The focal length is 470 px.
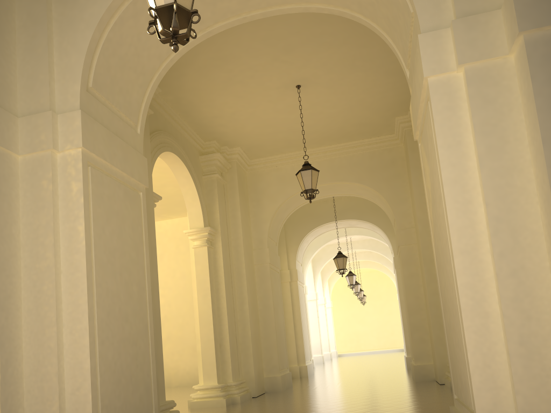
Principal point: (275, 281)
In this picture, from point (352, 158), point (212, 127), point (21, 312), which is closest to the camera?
point (21, 312)

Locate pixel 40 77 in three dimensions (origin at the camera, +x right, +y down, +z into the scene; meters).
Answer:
(-2.59, -2.25, 5.19)

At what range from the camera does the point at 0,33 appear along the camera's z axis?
509 cm

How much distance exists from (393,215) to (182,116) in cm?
609

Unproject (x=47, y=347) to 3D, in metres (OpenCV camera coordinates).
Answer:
(-2.33, 0.67, 4.80)

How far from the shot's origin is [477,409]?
3.93m

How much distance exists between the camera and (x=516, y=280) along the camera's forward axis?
3.88 metres

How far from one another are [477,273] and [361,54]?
652 centimetres

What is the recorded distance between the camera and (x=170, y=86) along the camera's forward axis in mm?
9449

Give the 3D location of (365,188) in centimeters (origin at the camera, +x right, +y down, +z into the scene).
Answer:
(253, -261, 1322)

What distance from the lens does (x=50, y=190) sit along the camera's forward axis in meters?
5.00

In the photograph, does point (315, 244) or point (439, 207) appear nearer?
point (439, 207)

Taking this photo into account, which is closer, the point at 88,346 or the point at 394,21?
the point at 88,346

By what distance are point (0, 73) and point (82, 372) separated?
10.8 feet

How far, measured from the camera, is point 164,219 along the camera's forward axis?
19102mm

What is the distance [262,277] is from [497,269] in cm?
965

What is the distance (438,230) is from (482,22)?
1.89 meters

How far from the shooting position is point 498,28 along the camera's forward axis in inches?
161

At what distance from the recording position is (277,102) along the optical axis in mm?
10471

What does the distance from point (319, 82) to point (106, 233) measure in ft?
21.0

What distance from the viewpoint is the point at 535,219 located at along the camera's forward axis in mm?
3898

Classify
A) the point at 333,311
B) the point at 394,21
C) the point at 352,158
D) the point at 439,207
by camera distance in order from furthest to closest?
the point at 333,311 > the point at 352,158 > the point at 394,21 > the point at 439,207

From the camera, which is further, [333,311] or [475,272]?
[333,311]
